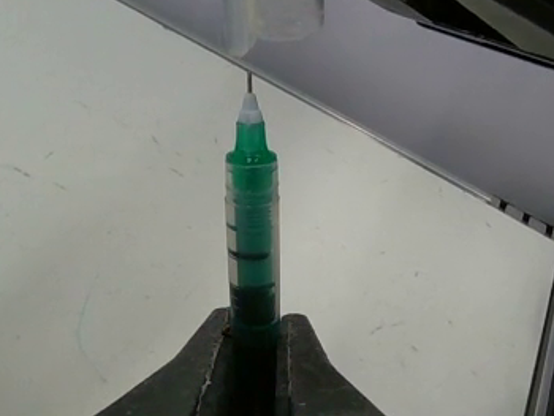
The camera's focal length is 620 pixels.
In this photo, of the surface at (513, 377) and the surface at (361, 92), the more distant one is the surface at (361, 92).
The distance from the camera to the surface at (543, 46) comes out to 4.6 inches.
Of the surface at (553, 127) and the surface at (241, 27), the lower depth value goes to the surface at (241, 27).
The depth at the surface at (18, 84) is 23.5 inches.
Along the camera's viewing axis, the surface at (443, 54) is 26.3 inches out.
